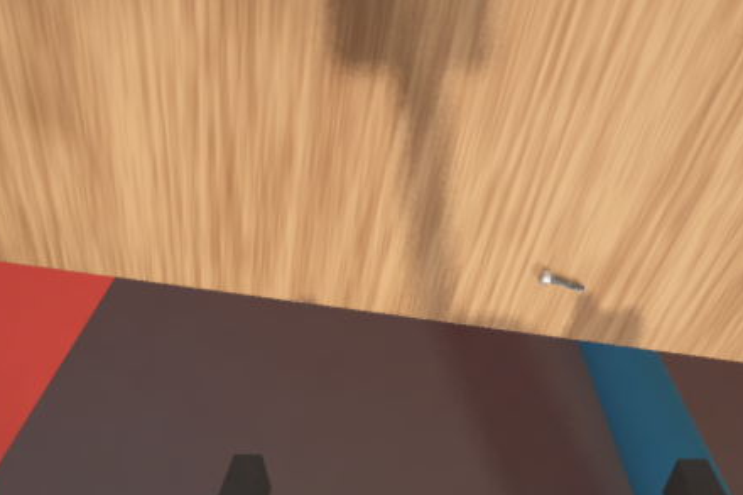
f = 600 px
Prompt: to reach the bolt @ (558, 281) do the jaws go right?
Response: Yep

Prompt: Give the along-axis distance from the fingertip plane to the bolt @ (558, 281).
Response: 9 cm

